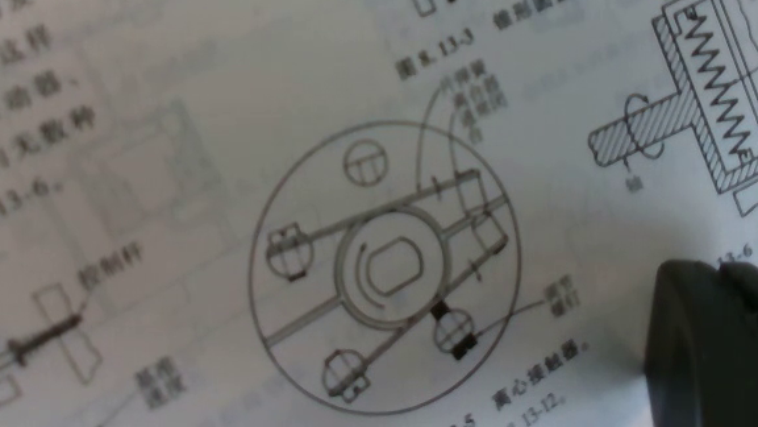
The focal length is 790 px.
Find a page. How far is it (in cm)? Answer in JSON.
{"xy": [366, 94], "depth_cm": 10.8}
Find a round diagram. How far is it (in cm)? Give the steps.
Location: (384, 276)
Edge pixels: (250, 268), (519, 268)
Apparent span = 519 - 250 = 269 px
True span ≈ 3.8 cm
Distance = focal length * true span / apparent span = 790 * 3.8 / 269 = 11.2 cm
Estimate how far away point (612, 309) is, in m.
0.119
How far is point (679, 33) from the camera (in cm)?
12.3
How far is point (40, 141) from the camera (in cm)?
9.6
